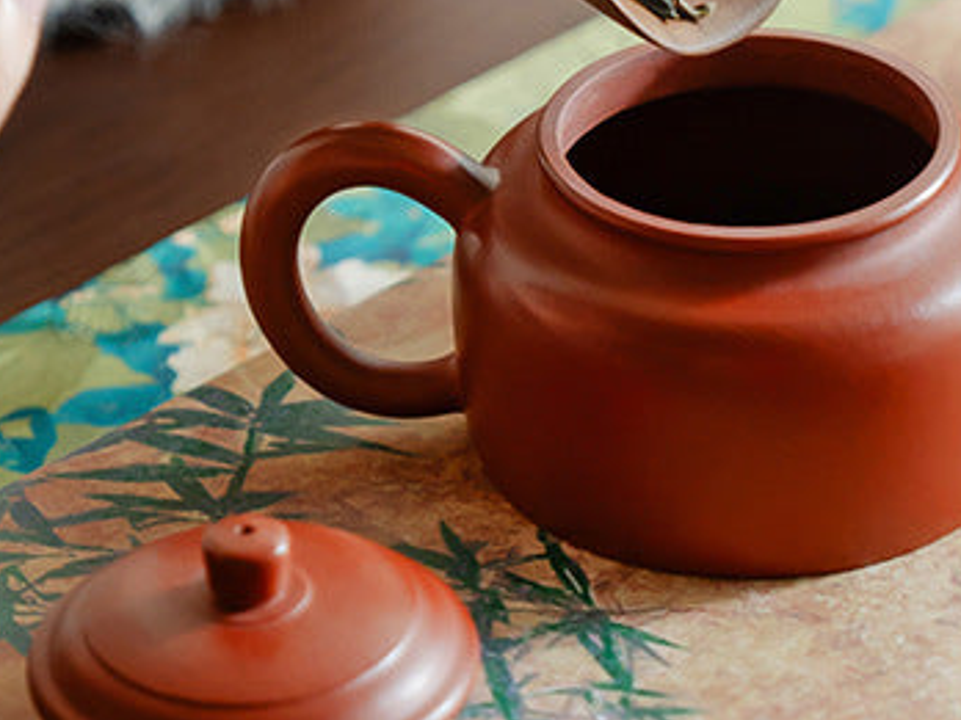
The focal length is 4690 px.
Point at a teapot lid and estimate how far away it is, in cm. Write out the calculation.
Location: (252, 652)
Edge pixels: (31, 668), (473, 641)
Apparent size = sqrt((473 - 31)**2 + (668 - 641)**2) = 443 px
Actual size ~ 6.2 cm
Distance = focal length * actual size / apparent size = 4690 * 6.2 / 443 = 65.6 cm
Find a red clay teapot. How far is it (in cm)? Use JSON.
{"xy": [722, 299], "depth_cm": 68.8}
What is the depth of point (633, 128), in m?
0.74
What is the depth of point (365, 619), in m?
0.66
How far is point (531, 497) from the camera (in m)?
0.71
